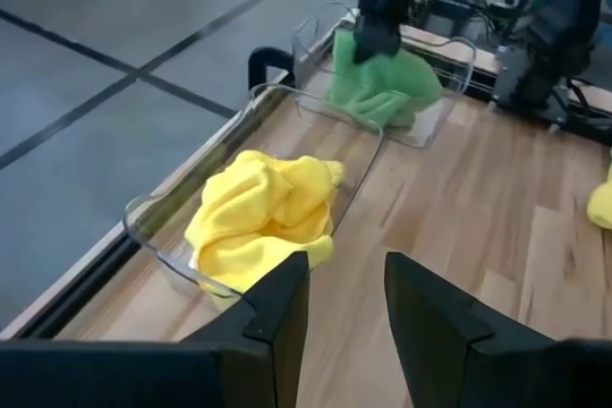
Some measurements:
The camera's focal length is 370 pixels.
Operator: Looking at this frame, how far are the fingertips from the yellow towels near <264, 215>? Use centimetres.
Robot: The gap from the gripper tips to the yellow towels near <264, 215> is around 25.1 cm.
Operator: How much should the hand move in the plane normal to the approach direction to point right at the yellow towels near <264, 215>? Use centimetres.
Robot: To line the gripper up with the yellow towels near <264, 215> in its own frame, it should move 6.2 cm left and 7.3 cm down.
